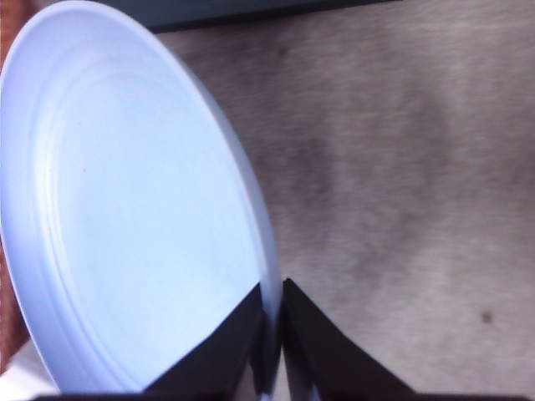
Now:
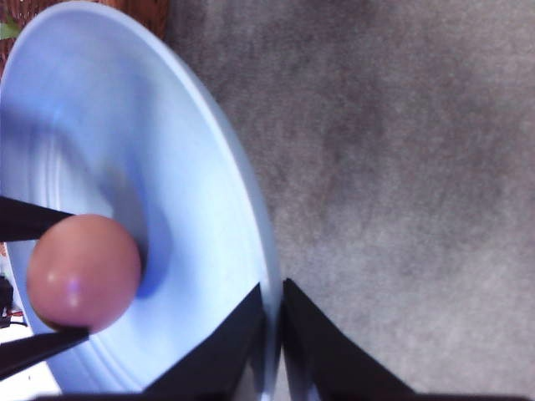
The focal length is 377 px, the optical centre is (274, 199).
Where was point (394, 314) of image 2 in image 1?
hidden
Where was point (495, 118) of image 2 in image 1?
[354, 165]
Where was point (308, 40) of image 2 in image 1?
hidden
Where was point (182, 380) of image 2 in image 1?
on the gripper
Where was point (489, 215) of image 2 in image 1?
[361, 247]
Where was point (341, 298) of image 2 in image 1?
hidden
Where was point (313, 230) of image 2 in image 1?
hidden
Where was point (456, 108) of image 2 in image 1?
[324, 159]
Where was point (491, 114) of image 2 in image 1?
[350, 162]
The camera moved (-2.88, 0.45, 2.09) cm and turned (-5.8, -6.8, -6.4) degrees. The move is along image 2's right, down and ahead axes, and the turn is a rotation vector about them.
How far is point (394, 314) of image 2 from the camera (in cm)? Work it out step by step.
In image 1: hidden, so can't triangulate
Depth ~ 19.2 cm
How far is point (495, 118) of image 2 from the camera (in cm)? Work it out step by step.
In image 1: (354, 165)
Lens distortion: small
Without the rotation = (354, 165) rotated by (5.8, 6.8, 6.4) degrees = (409, 136)
Parallax in x = 409 - 495 = -86 px
Pixels from centre = 409 - 274 = 135 px
Depth = (focal length * move right - pixels from centre * move ahead) / parallax = (377 * (-2.88) - 135 * 2.09) / (-86) = (-1085.76 - 282.15) / (-86) = -1367.91 / (-86) = 15.9 cm
